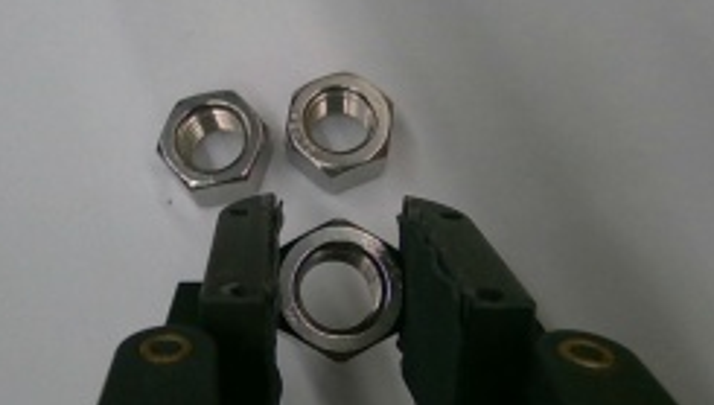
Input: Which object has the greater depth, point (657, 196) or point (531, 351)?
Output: point (657, 196)
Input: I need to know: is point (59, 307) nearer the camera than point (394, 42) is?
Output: Yes
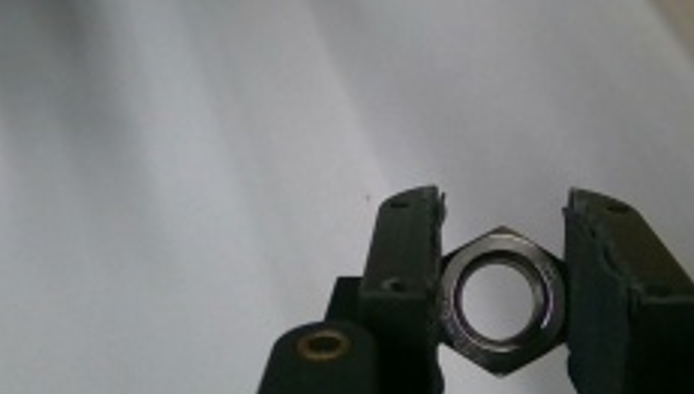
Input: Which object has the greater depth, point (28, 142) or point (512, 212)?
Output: point (28, 142)
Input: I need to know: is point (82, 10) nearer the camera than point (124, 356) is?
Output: No
